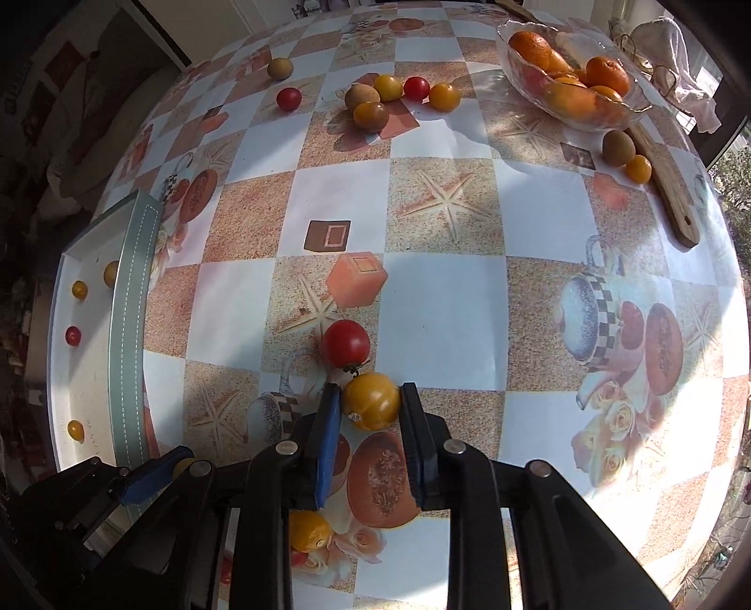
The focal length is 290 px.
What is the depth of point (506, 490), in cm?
6.5
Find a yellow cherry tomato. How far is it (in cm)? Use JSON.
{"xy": [444, 98], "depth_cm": 14.8}
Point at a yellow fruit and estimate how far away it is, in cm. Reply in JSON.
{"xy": [311, 532], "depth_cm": 11.0}
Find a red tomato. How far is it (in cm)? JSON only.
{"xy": [345, 346], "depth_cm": 12.4}
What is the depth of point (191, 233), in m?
0.185
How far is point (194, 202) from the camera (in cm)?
19.3
